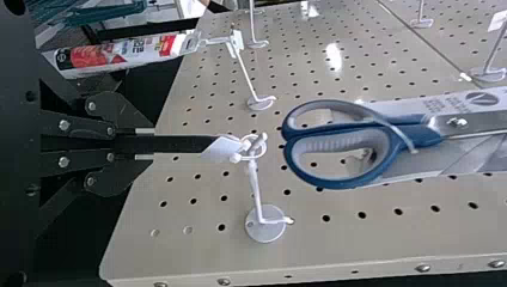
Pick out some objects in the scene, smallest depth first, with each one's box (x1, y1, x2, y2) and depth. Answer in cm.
- blue-handled scissors: [282, 100, 507, 189], 14.5 cm
- white metal hook: [231, 133, 294, 243], 20.9 cm
- white metal hook: [198, 29, 276, 110], 28.5 cm
- white metal hook: [470, 19, 507, 83], 31.8 cm
- white metal hook: [410, 0, 434, 29], 44.0 cm
- white metal hook: [249, 0, 269, 49], 46.2 cm

